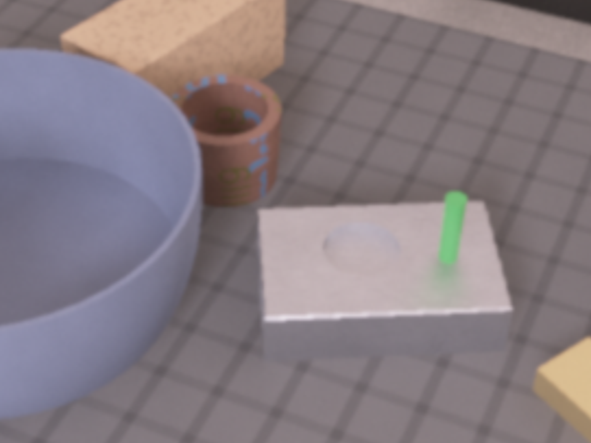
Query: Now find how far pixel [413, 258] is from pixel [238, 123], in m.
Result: 0.094
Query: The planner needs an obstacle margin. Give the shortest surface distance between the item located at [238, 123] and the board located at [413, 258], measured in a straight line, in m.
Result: 0.022
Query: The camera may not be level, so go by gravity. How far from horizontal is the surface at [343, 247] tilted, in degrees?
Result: 1
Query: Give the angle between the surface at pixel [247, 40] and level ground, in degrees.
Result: 90
